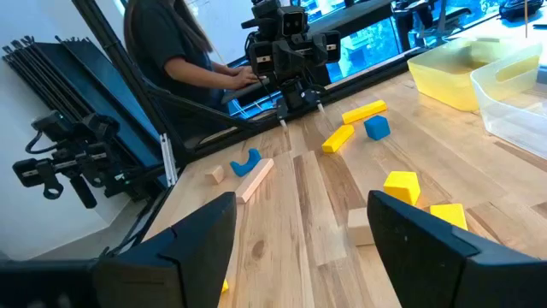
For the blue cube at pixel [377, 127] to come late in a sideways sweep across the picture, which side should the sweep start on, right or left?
Left.
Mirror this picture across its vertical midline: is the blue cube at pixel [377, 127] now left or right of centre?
Left.
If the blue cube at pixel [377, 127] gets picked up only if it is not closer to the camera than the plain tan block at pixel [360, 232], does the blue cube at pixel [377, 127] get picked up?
Yes.
